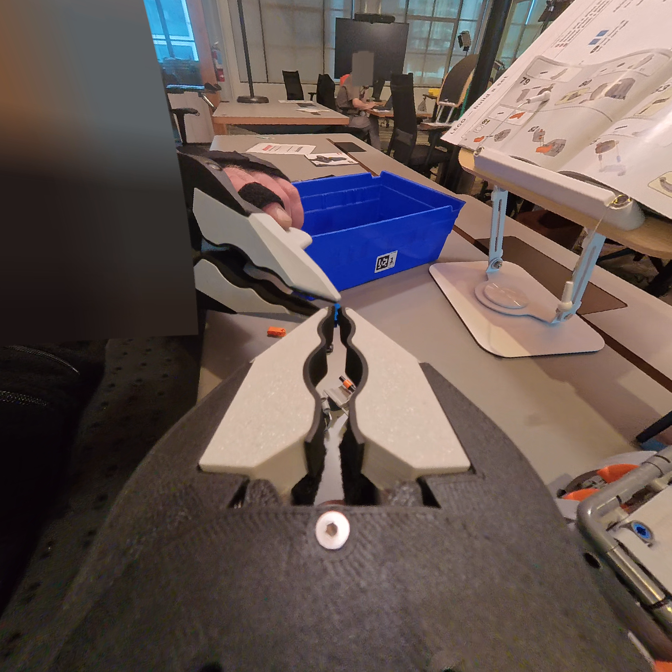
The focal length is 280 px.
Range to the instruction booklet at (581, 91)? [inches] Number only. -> 12.0
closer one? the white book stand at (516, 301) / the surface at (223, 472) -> surface at (223, 472)
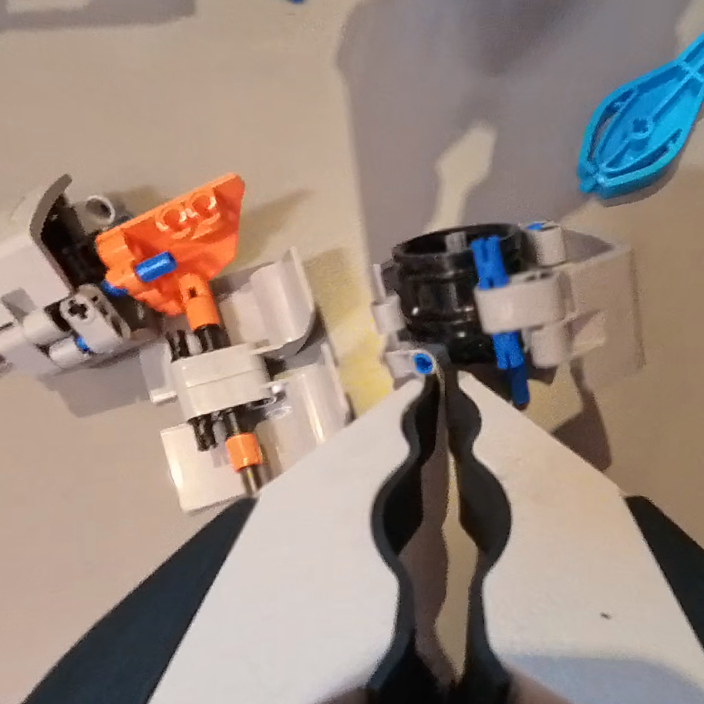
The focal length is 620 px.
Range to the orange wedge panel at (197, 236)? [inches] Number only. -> 6.6
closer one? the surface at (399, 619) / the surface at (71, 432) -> surface at (399, 619)
